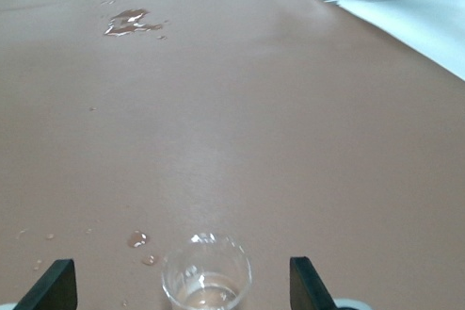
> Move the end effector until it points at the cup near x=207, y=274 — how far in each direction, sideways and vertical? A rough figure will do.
Right 0.01 meters, down 0.06 meters.
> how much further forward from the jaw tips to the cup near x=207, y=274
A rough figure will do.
Roughly 0.10 meters.
